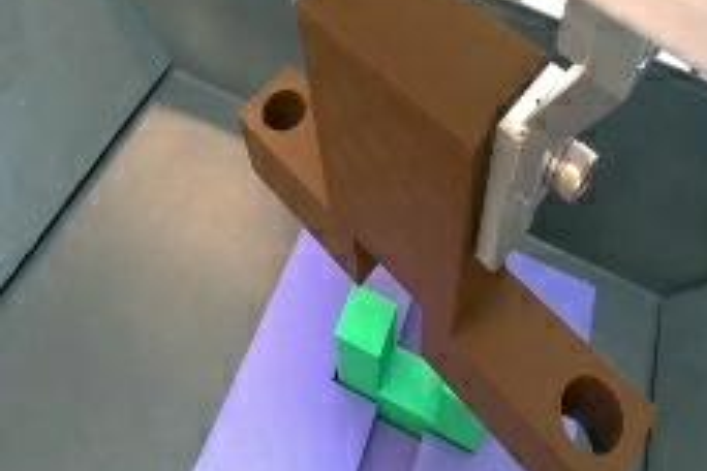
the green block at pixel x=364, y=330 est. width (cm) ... 3.4
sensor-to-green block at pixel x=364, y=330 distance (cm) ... 29.8
